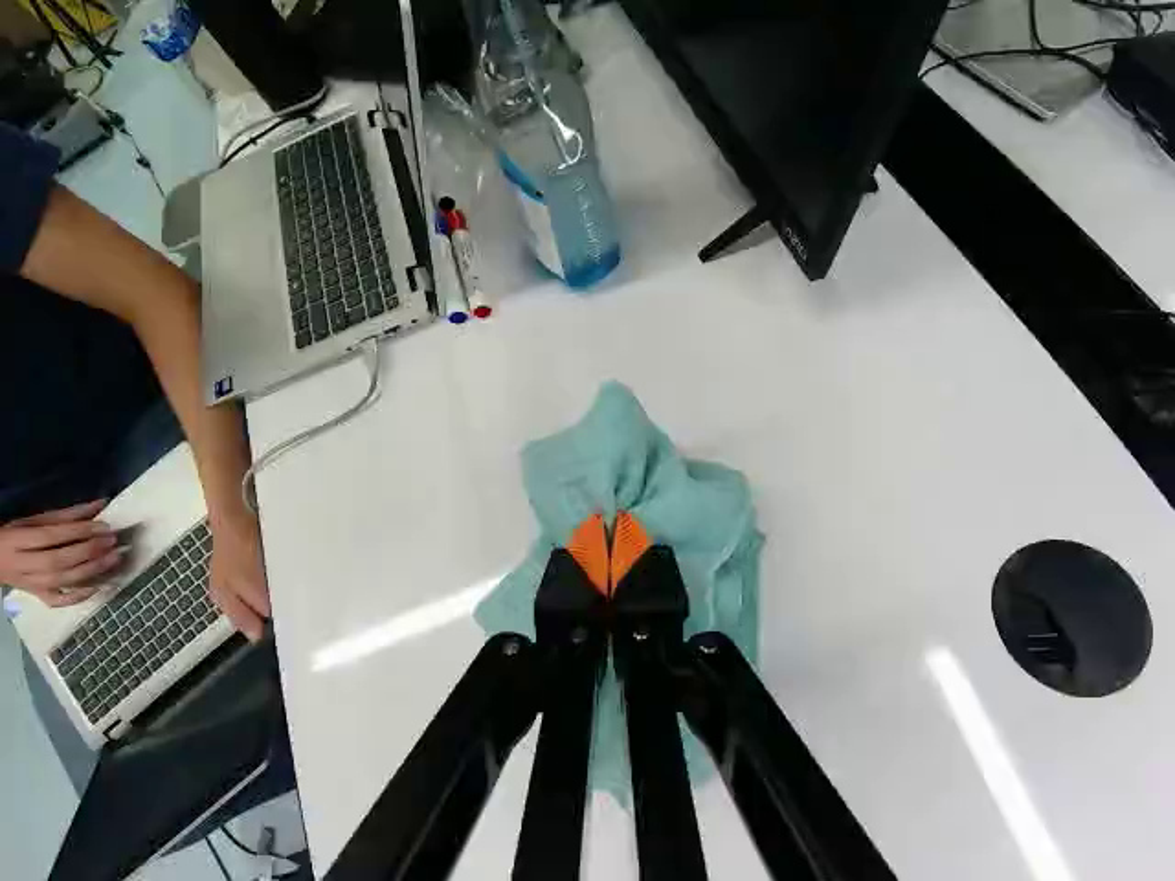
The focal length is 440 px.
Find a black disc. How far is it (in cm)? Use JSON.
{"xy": [1084, 599], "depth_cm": 25.2}
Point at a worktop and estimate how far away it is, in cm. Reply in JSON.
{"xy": [882, 441], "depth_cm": 29.8}
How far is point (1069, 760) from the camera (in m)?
0.230
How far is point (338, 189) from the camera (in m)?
0.440
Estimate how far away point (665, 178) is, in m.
0.398
